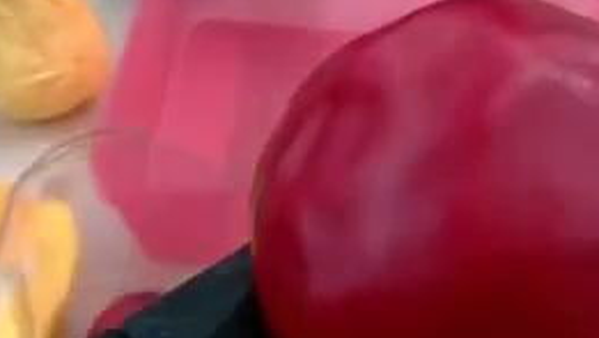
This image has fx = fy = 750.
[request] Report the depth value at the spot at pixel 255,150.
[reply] around 40 cm
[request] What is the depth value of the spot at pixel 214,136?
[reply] around 40 cm
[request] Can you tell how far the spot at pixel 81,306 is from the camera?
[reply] around 34 cm
